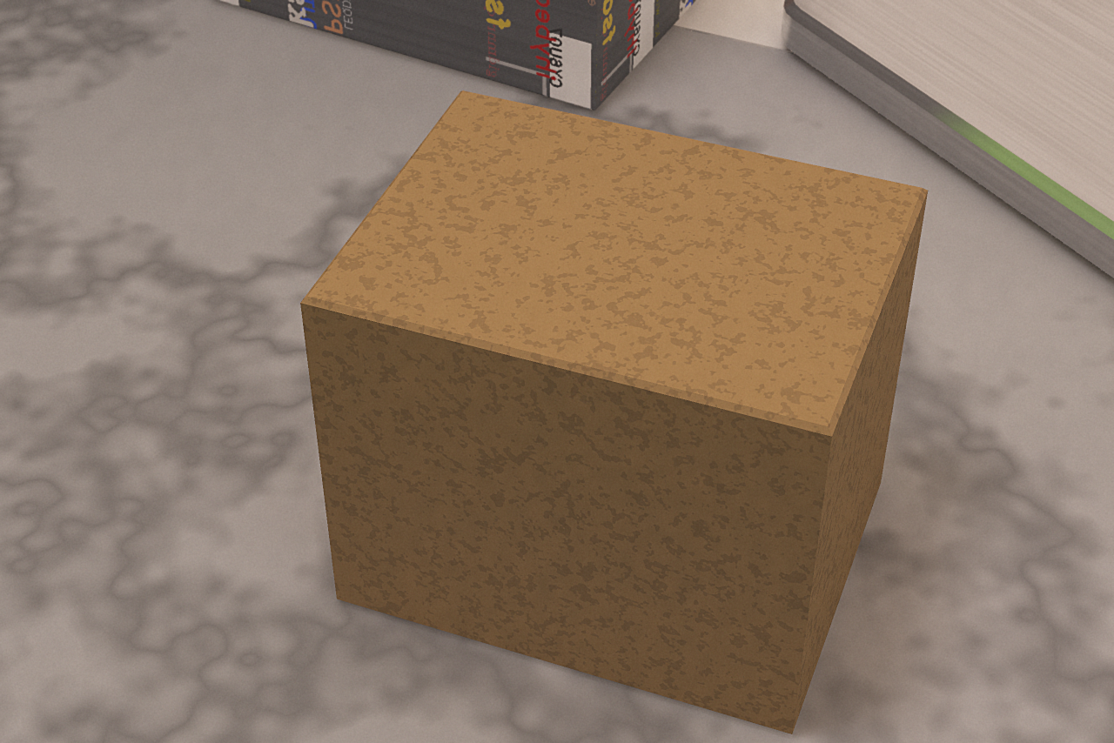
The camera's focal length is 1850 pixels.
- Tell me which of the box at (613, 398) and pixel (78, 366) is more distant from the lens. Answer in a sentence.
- It would be pixel (78, 366).
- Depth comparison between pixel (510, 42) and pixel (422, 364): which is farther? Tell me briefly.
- Pixel (510, 42), by depth.
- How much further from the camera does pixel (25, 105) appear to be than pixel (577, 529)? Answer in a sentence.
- I'd say 14 centimeters.
